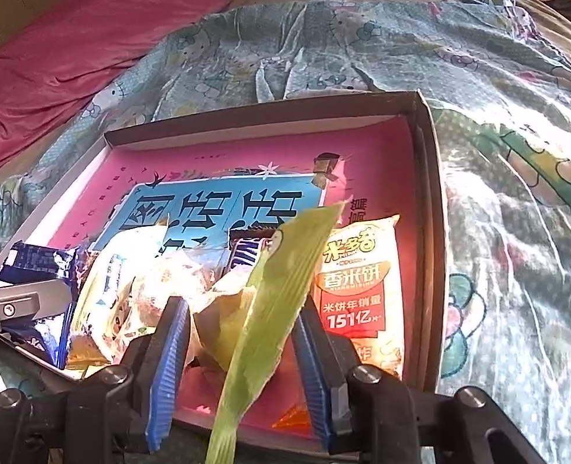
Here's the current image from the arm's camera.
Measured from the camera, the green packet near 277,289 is 10.1 cm away.
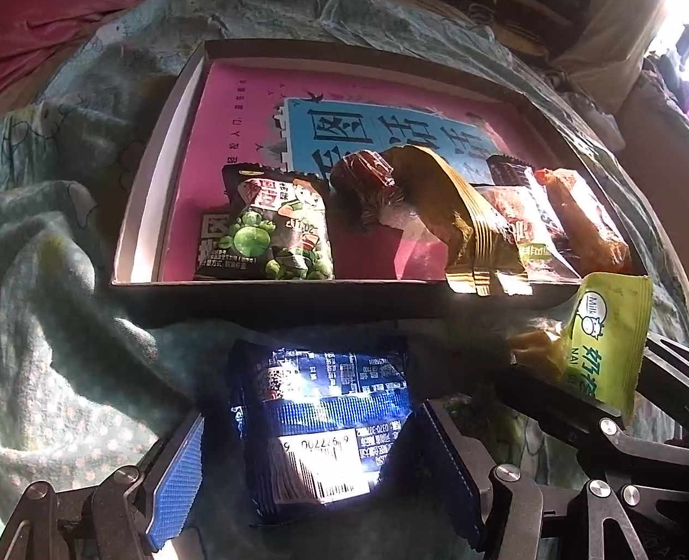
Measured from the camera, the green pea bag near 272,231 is 12.2 cm away.
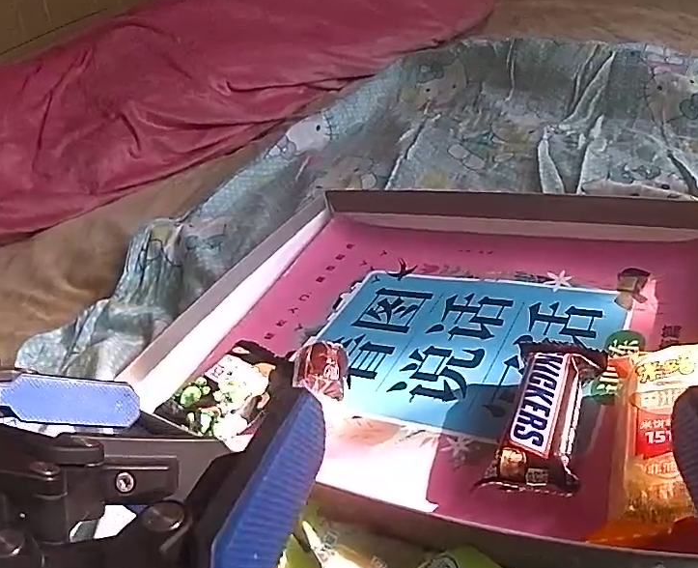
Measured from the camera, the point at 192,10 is 78.4 cm away.
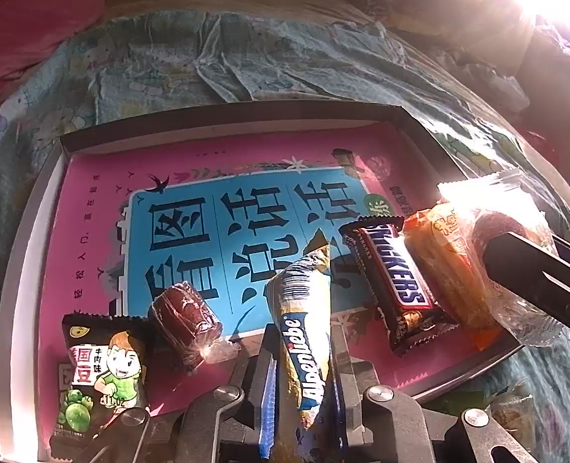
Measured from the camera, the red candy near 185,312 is 12.4 cm away.
